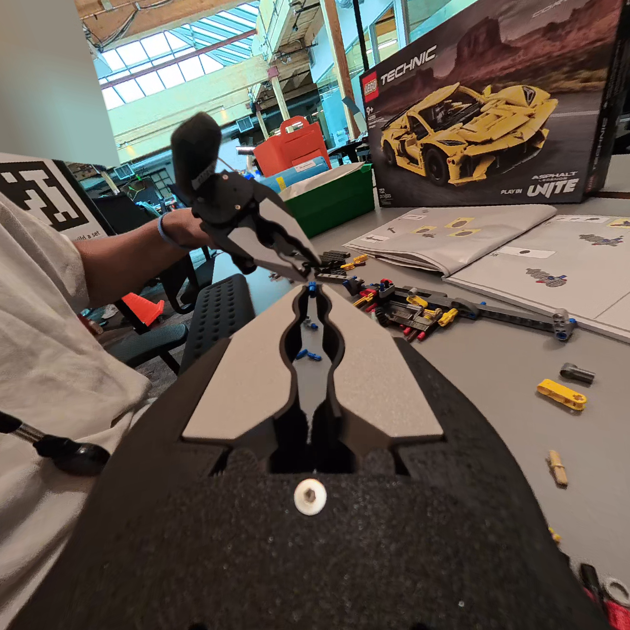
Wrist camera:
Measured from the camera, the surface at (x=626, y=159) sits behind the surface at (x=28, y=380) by 204 mm.
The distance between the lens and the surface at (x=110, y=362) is 316 mm.
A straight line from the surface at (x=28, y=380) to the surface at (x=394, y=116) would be 657 mm long.
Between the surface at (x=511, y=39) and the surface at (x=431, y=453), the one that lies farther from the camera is the surface at (x=511, y=39).
